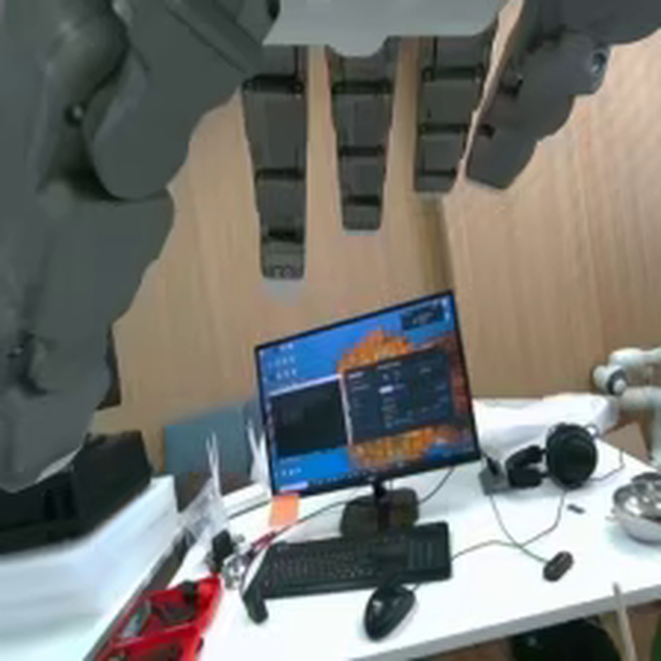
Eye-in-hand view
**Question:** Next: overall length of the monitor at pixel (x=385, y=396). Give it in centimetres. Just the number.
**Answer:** 54.7

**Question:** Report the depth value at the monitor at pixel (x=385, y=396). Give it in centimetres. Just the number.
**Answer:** 105.8

